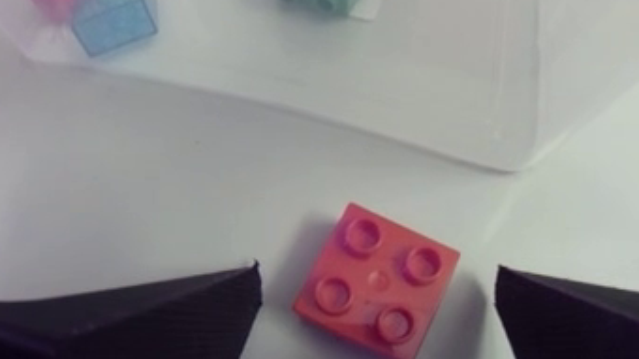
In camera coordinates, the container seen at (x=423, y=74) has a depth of 15.2cm.
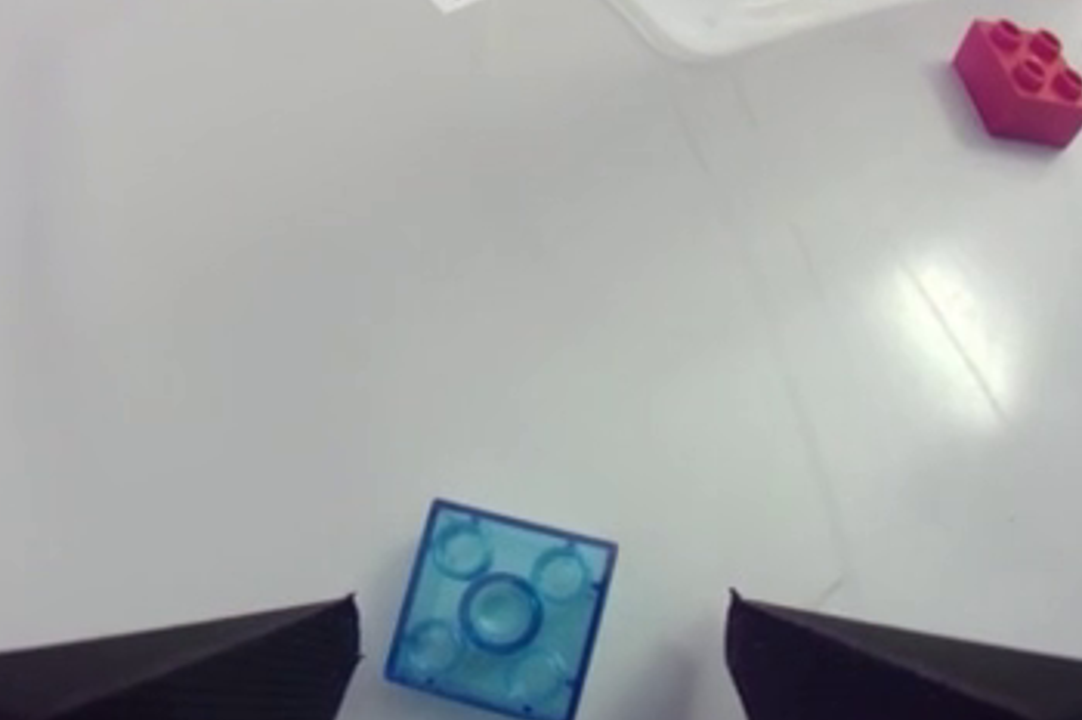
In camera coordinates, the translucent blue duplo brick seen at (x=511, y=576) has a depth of 10.8cm.
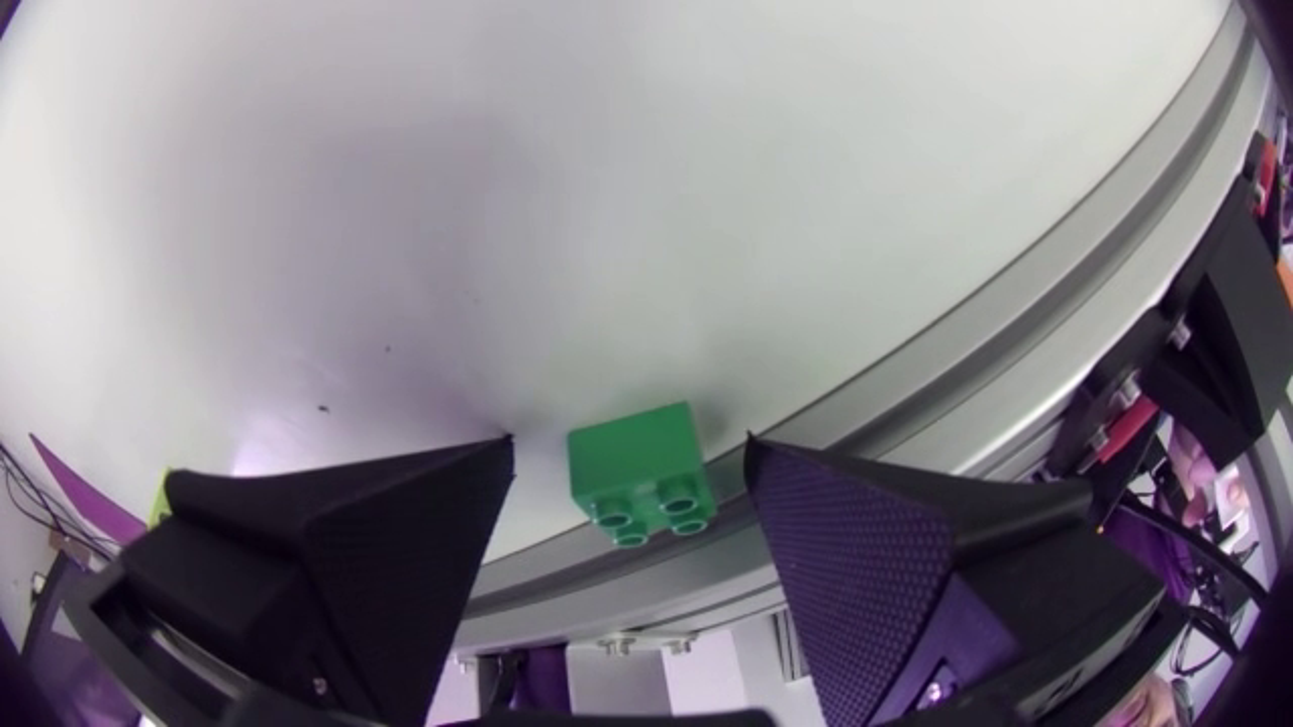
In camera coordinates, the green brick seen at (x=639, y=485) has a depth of 9.9cm.
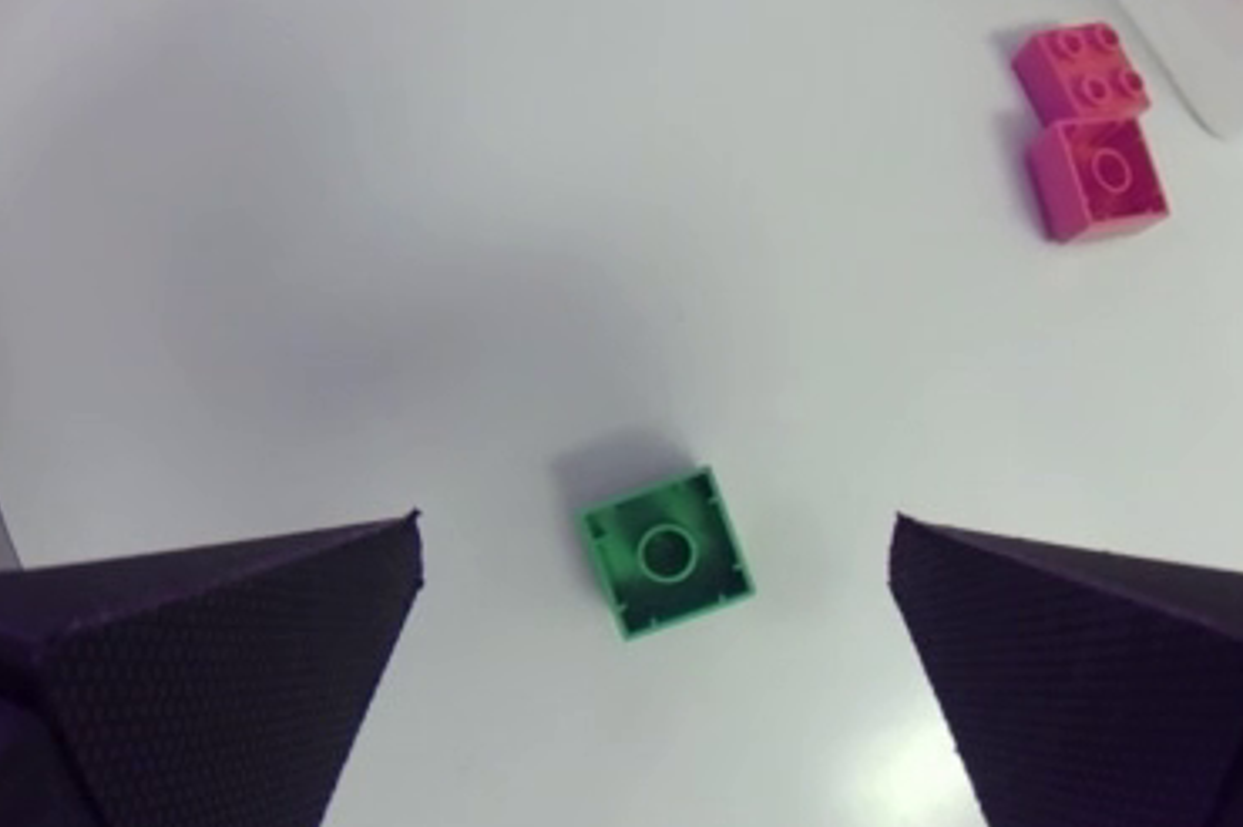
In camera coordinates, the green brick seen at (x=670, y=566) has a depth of 17.1cm.
